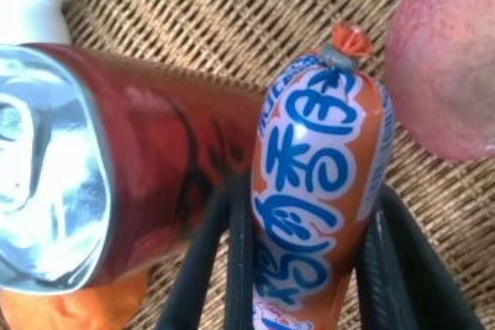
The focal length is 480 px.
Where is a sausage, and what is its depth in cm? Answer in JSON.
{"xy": [311, 208], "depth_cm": 9.8}
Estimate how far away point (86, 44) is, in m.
0.272
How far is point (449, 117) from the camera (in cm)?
14.5
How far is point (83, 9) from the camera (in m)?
0.270
